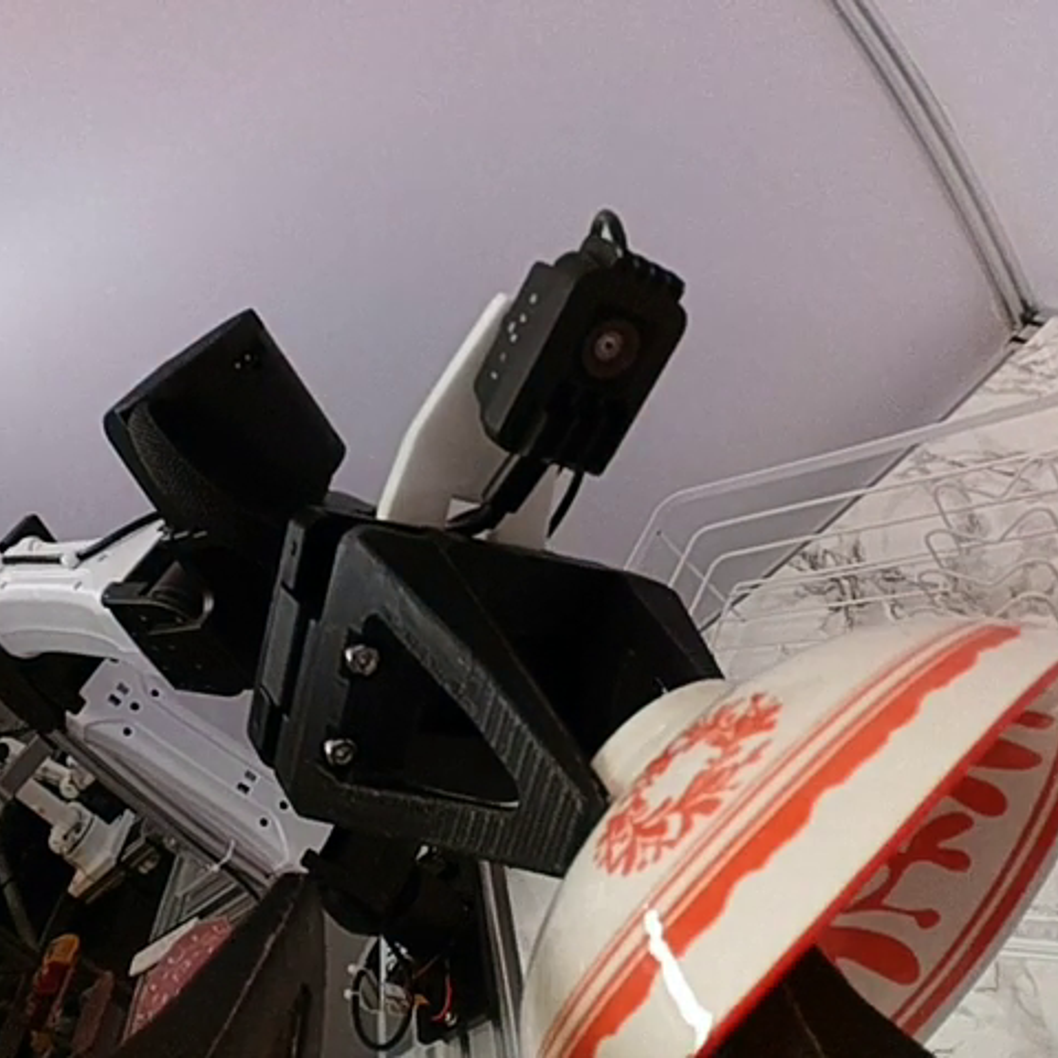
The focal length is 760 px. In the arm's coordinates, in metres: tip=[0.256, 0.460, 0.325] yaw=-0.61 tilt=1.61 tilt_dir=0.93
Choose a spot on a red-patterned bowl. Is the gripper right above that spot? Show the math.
Red-patterned bowl: at (869, 803)
Going straight down, the gripper lands: below the image
Offset right in the image: about 0.050 m
Offset up in the image: about -0.022 m, ignoring height (the point only appears above the landing spot because of the viewpoint)
Image right, in the arm's axes = (cos(yaw), sin(yaw)) = (cos(-0.61), sin(-0.61)) = (0.820, -0.573)
Image up, in the arm's axes = (-sin(yaw), cos(yaw)) = (0.573, 0.820)
Move = offset right * image right + offset up * image up = 0.050 * (0.820, -0.573) + (-0.022) * (0.573, 0.820) = (0.028, -0.047) m
Goal = tip + move = (0.256, 0.460) + (0.028, -0.047) = (0.284, 0.413) m
Distance to move = sqrt(0.028^2 + (-0.047)^2) = 0.055 m
Lined up (within 0.02 m)? 0.055 >= 0.02, so no
